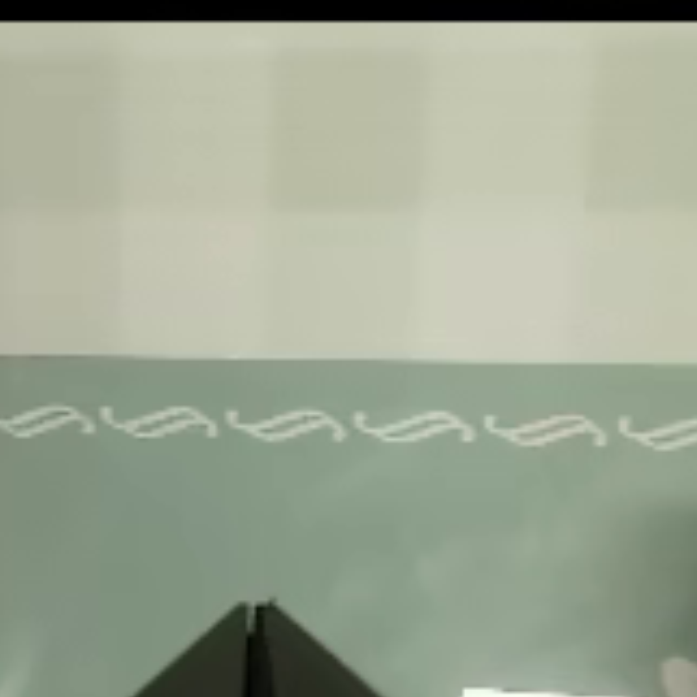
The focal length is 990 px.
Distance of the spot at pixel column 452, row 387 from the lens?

29.5 centimeters

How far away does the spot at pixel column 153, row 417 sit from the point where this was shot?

29.5 centimeters

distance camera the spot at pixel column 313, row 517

30.2 centimeters

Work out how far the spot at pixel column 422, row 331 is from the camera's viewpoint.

29.1 centimeters

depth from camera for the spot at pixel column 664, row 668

31.5 centimeters

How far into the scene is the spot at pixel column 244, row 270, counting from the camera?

28.8 centimeters

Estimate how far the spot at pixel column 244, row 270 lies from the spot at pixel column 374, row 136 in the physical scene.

5.2 centimeters

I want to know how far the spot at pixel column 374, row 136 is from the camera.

28.2 centimeters

